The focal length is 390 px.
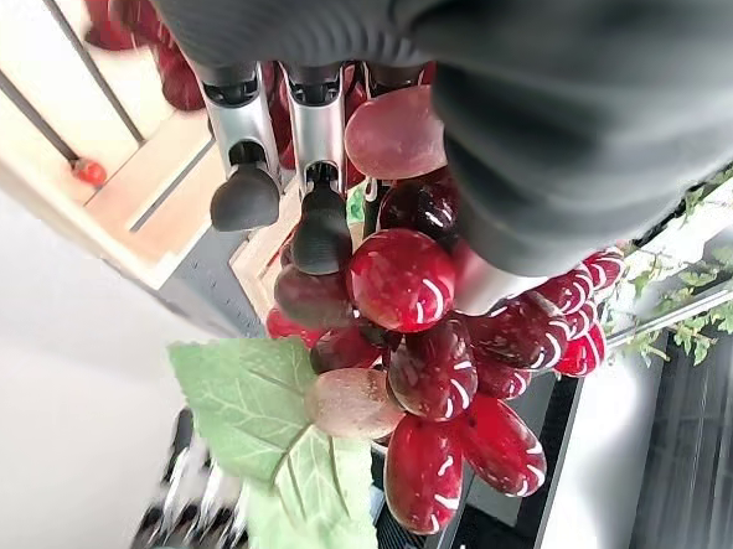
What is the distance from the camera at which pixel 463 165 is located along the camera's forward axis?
0.067 metres

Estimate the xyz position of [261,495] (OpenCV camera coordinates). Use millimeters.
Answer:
(-40, 83, 142)

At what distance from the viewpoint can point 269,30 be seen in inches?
2.86

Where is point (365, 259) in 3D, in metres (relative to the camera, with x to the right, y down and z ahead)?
(0.000, -0.004, 0.095)

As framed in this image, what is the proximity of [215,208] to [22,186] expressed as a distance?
22.4 centimetres

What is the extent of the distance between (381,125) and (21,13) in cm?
37.5

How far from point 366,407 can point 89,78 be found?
0.434 metres

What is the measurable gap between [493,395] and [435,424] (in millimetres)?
21

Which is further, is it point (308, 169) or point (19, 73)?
point (19, 73)

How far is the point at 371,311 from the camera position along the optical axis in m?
0.095

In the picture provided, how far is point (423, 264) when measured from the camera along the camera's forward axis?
3.57 inches

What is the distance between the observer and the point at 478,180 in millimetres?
65

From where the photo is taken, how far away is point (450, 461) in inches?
4.52

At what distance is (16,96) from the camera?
0.336 m

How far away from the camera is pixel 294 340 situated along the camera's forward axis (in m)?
0.145

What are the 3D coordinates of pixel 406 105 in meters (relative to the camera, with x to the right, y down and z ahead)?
(0.010, -0.044, 0.107)

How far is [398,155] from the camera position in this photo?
109 mm

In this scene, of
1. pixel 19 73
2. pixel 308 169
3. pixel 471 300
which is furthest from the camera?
pixel 19 73

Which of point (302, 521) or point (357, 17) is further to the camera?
point (302, 521)

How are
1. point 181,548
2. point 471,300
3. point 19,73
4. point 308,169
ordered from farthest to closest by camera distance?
point 19,73 → point 181,548 → point 308,169 → point 471,300

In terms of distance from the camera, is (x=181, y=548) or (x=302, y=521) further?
(x=181, y=548)

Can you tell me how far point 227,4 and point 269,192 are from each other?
0.058 metres
